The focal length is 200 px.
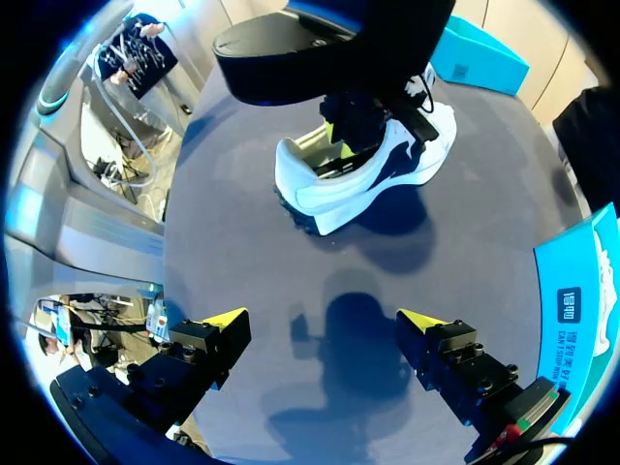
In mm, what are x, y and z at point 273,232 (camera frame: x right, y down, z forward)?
(-67, -9, 269)

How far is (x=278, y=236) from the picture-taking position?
0.27m

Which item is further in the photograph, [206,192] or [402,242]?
[206,192]

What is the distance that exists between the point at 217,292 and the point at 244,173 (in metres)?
0.19

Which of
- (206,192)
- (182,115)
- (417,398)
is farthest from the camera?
(182,115)

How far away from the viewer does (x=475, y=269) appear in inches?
8.56

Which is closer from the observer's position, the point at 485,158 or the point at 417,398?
the point at 417,398

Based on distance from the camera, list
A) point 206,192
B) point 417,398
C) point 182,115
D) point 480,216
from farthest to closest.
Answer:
1. point 182,115
2. point 206,192
3. point 480,216
4. point 417,398

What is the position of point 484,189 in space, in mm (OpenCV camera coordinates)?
(255, -77, 240)

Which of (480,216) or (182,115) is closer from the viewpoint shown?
(480,216)

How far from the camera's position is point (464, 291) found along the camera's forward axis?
214 mm

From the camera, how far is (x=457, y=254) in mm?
227

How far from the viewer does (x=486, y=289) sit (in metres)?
0.21

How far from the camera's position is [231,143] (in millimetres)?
328

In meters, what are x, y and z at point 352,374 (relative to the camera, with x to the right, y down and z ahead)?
(0.036, 0.168, 0.210)

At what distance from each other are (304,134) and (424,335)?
325 millimetres

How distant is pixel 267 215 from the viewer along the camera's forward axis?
27.7cm

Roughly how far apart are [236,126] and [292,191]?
0.907ft

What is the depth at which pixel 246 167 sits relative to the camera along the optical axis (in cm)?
30.6

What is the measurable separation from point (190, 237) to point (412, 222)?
1.119ft

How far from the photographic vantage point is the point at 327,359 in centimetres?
21.9

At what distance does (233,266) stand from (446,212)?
0.30 metres

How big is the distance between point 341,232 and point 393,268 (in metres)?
0.08
